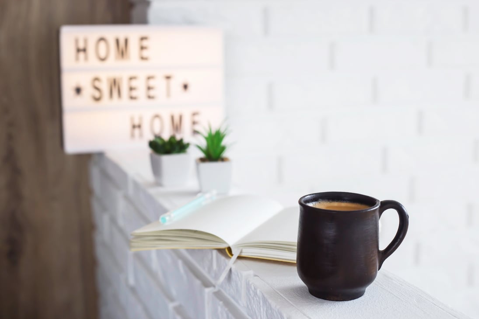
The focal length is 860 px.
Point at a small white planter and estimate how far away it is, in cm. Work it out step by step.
Position in the image: (170, 168)
Edges: (151, 166), (190, 171)
Span in pixels = √((190 − 151)² + (171 − 166)²) = 39 px
Real span ≈ 6.0 cm
Depth = focal length × real span / span in pixels = 860 × 6.0 / 39 = 132.3 cm
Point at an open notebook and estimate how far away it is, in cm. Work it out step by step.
Position in the image: (229, 229)
Edges: (131, 234), (297, 227)
Span in pixels = √((297 − 131)² + (234 − 227)²) = 166 px
Real span ≈ 20.3 cm
Depth = focal length × real span / span in pixels = 860 × 20.3 / 166 = 105.2 cm
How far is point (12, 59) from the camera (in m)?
1.648
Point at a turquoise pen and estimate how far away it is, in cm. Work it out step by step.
Position in the image: (188, 207)
Edges: (160, 222), (215, 192)
Span in pixels = √((215 − 160)² + (222 − 192)²) = 63 px
Real span ≈ 8.4 cm
Depth = focal length × real span / span in pixels = 860 × 8.4 / 63 = 114.7 cm
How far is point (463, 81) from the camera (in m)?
1.967
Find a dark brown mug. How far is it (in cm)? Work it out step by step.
Position in the image: (343, 244)
Edges: (310, 292), (375, 198)
Span in pixels = √((375 − 310)² + (292 − 198)²) = 114 px
Real span ≈ 11.6 cm
Depth = focal length × real span / span in pixels = 860 × 11.6 / 114 = 87.5 cm
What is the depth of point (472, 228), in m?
2.047
